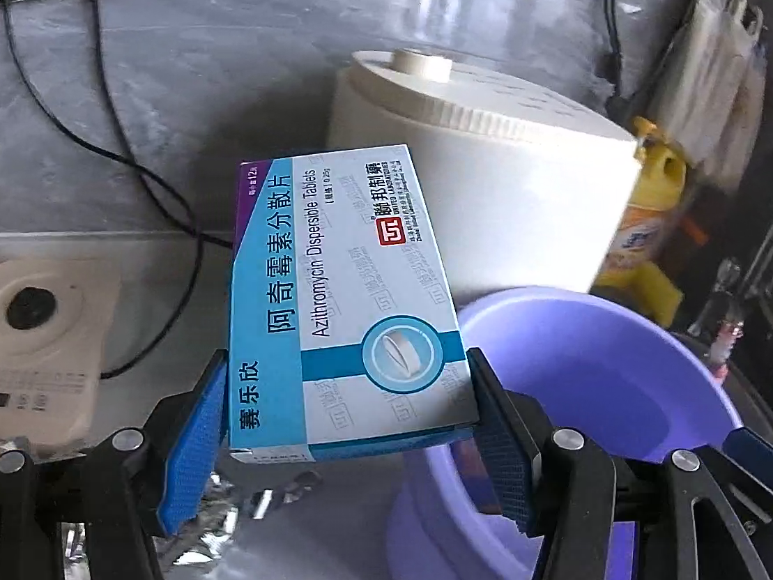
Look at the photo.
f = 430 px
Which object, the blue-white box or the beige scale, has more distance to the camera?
beige scale
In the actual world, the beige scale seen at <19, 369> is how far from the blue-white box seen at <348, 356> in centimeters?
32.4
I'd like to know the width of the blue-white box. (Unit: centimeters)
6.1
